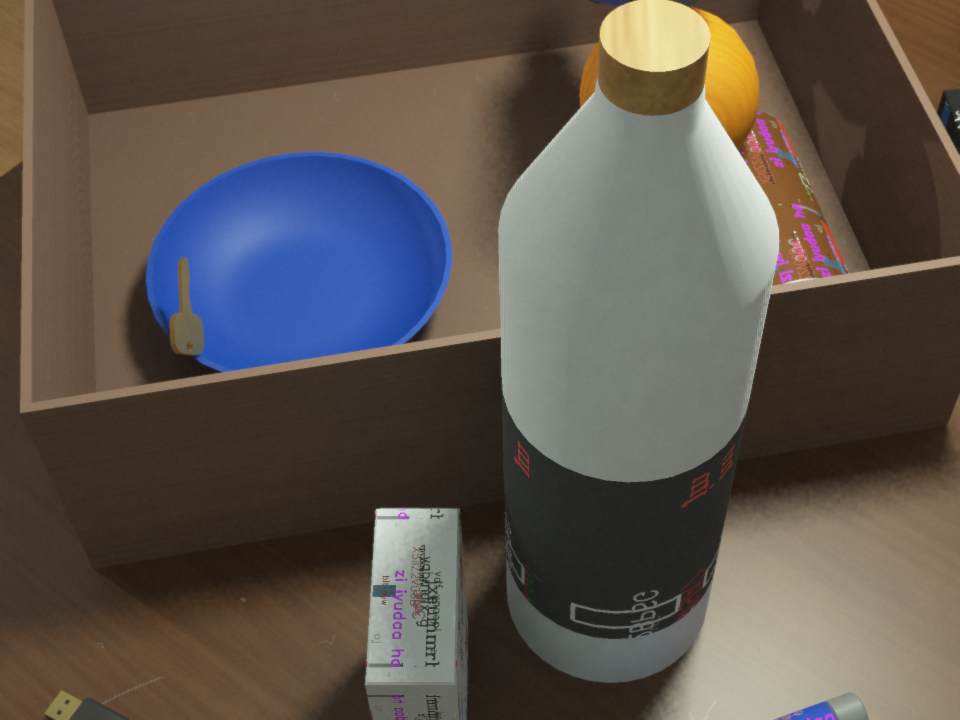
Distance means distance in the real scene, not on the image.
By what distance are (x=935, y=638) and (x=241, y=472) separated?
303 millimetres

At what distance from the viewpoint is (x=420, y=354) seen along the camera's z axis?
1.918 feet

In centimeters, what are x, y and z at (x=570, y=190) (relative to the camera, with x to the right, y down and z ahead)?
(2.6, -4.9, 43.2)

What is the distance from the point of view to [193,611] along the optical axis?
649mm

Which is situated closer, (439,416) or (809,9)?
(439,416)

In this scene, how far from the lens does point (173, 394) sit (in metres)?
0.576

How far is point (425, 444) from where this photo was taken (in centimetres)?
63.4

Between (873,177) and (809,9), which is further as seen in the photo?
(809,9)

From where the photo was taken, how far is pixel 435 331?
738 millimetres

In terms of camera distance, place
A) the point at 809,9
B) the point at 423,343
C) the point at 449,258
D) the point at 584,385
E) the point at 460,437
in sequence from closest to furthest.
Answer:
1. the point at 584,385
2. the point at 423,343
3. the point at 460,437
4. the point at 449,258
5. the point at 809,9

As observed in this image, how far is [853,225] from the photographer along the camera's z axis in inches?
30.27

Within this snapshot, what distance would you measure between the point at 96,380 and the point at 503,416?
0.273 metres

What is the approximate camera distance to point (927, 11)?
88.0 centimetres

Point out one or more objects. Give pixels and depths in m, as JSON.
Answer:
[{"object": "box", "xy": [417, 617], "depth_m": 0.534}, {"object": "bowl", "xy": [302, 260], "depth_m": 0.763}]

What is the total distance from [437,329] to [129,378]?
0.501 feet

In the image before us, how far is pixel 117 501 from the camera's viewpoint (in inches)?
24.65

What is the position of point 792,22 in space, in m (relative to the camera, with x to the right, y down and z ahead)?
(0.171, -0.185, 0.813)

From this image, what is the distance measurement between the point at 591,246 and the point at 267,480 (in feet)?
0.825
